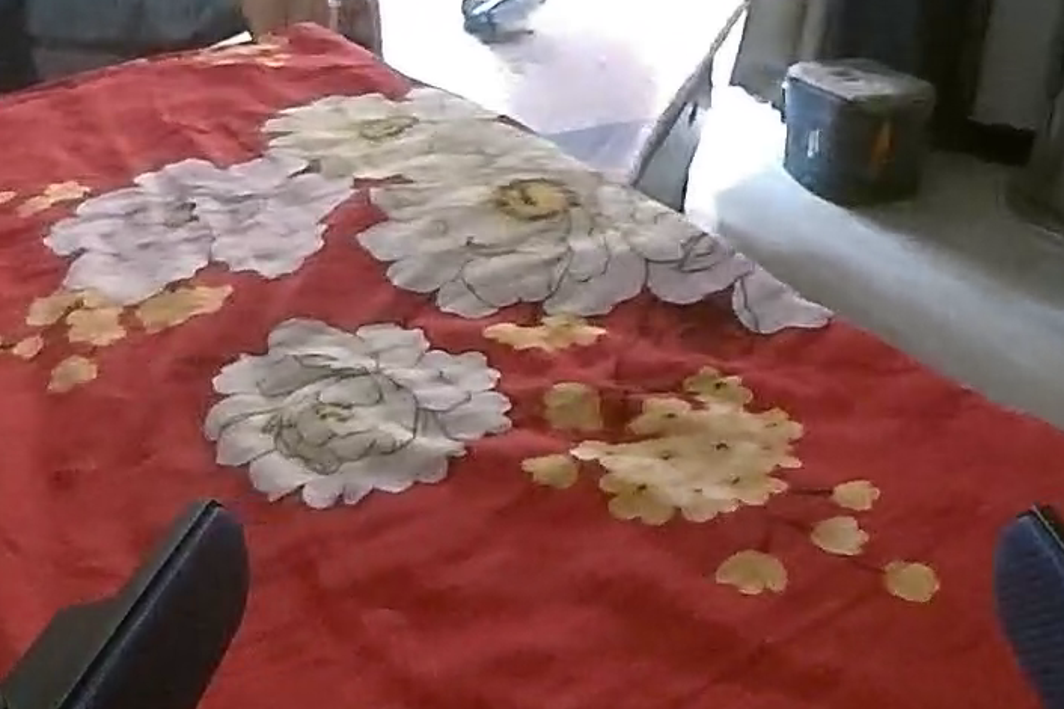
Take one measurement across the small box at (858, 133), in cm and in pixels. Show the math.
Physical size ~ 30.8 cm
Endpoints: (785, 133), (927, 133)
Size in the image = 927 - 785 = 142 px
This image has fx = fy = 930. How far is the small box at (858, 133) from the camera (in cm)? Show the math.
Depth = focal length * physical size / size in the image = 930 * 30.8 / 142 = 201.7 cm
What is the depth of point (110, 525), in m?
0.251
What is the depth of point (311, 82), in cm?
63.2
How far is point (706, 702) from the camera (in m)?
0.218
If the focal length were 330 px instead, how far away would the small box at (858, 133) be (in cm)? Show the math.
Depth = focal length * physical size / size in the image = 330 * 30.8 / 142 = 71.6 cm
